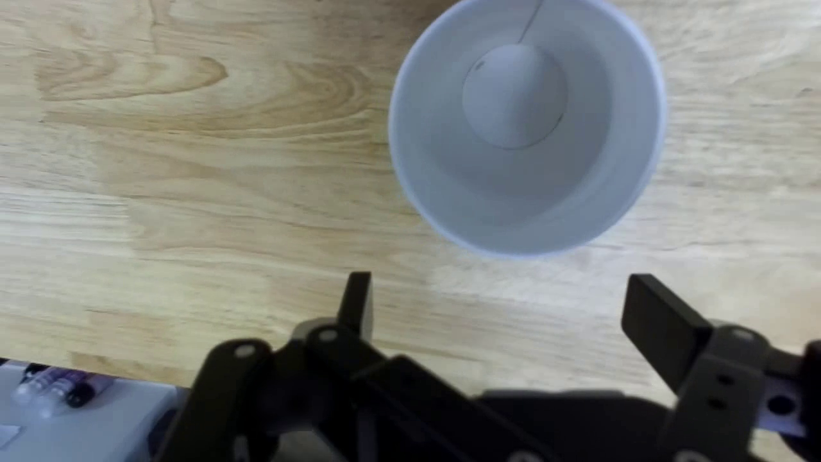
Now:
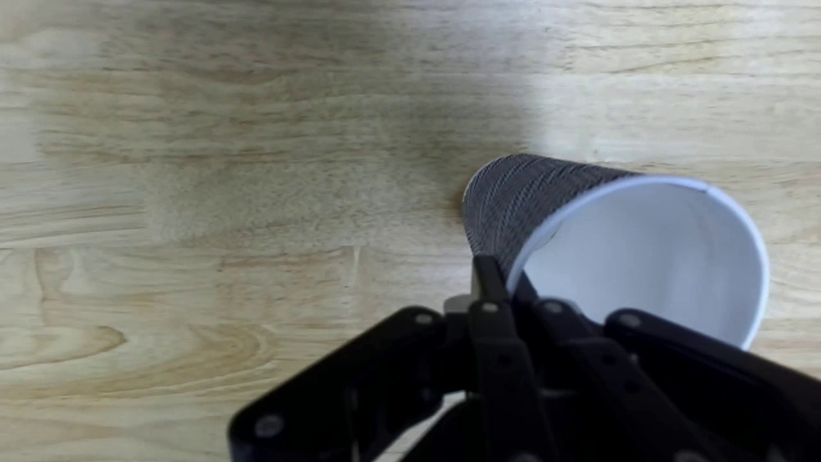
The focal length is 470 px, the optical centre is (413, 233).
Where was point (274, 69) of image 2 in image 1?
out of view
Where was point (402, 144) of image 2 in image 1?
out of view
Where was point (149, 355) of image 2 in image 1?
[247, 93]
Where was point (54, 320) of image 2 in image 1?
[163, 48]
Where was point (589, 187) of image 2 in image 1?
moved
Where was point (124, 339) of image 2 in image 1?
[225, 73]
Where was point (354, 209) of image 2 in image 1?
out of view
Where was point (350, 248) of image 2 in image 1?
out of view
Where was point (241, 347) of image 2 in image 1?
[334, 91]
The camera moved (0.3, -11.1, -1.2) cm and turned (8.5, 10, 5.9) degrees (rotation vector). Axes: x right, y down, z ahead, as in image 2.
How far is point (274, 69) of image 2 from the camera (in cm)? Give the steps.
Match in image 1: out of view, so can't triangulate
Estimated depth ≈ 26.6 cm
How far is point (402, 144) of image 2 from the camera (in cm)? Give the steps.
Match in image 1: out of view, so can't triangulate
Estimated depth ≈ 27.7 cm
